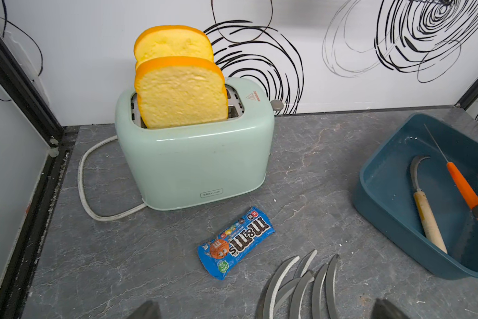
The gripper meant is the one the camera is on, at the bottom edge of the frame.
Query: how far are the fingertips from the toaster near (199, 164) (millimeters)? Just the number.
Result: 262
